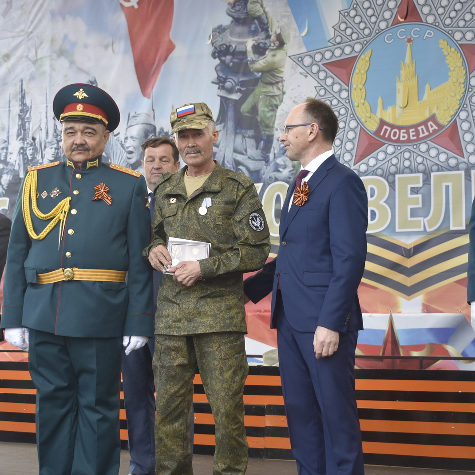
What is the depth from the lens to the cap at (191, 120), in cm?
436.0
